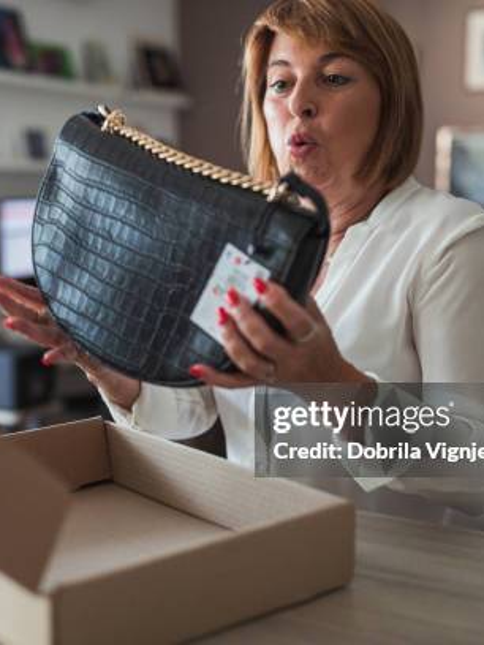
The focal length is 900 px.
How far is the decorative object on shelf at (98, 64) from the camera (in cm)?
412.9
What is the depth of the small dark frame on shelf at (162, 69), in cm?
461.7
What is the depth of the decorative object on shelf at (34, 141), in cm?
385.0
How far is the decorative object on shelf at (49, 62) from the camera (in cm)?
388.9
